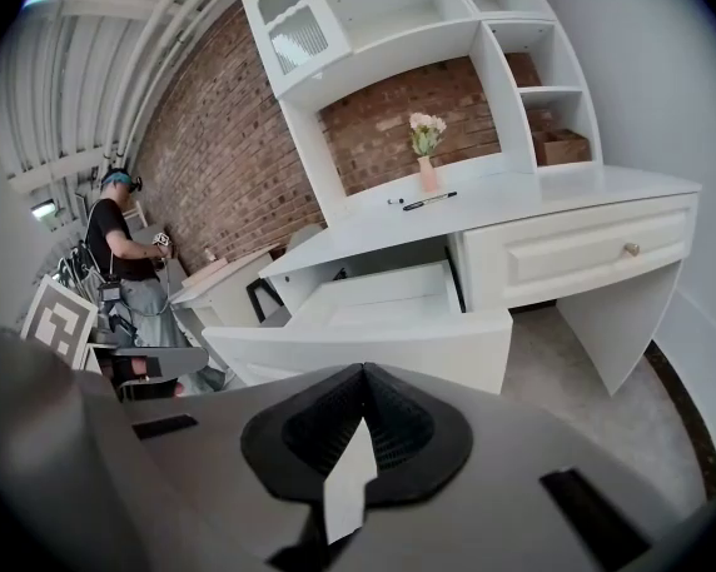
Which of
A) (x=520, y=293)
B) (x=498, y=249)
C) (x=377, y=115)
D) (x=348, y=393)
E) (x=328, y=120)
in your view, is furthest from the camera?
(x=328, y=120)

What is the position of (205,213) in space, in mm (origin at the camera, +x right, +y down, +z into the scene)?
(-1267, -577, 1260)

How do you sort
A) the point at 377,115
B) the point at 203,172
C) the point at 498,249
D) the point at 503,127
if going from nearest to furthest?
the point at 498,249 < the point at 503,127 < the point at 377,115 < the point at 203,172

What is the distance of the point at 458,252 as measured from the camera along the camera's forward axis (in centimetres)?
25.9

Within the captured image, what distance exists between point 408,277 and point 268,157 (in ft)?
3.463

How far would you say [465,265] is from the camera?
257 millimetres

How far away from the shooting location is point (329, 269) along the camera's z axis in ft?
2.053

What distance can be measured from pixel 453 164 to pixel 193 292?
1.317m

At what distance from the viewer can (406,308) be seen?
42.9 cm

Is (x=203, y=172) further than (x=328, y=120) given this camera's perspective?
Yes

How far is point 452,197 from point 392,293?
0.279 m

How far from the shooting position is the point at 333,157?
802mm

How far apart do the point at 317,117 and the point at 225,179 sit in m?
0.815

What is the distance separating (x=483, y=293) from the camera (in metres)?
0.262

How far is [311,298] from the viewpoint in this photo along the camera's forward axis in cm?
48.6

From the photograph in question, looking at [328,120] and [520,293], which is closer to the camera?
[520,293]

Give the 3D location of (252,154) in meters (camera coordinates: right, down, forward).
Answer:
(-0.643, -0.774, 0.897)

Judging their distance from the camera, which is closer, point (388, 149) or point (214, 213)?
point (388, 149)

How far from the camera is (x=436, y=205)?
0.359 metres

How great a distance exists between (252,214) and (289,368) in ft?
4.125

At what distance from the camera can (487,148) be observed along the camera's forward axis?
23.00 inches

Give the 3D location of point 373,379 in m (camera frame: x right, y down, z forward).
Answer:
(0.008, 0.050, 0.096)

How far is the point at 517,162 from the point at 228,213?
167.6cm
